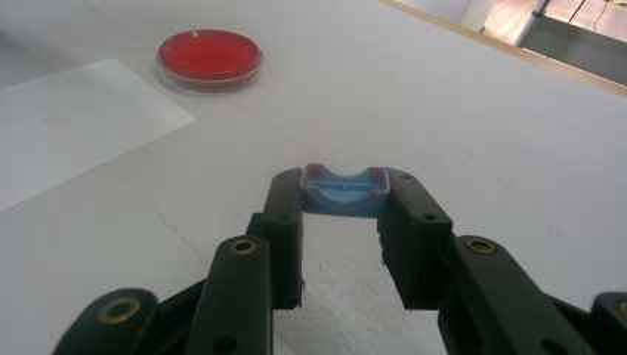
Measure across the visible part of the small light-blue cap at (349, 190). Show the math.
Real size ≈ 2.2 cm
Edge pixels: (302, 188), (387, 193)
Apparent size = √((387 − 302)² + (193 − 188)²) = 85 px
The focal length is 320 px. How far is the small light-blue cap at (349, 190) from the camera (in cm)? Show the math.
Depth = focal length × real size ÷ apparent size = 320 × 2.2 ÷ 85 = 8.3 cm
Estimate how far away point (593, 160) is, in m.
0.239
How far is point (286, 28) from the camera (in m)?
0.331
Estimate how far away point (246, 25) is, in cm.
32.2
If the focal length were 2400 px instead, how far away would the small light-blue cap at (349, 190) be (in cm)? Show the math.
Depth = focal length × real size ÷ apparent size = 2400 × 2.2 ÷ 85 = 62.1 cm
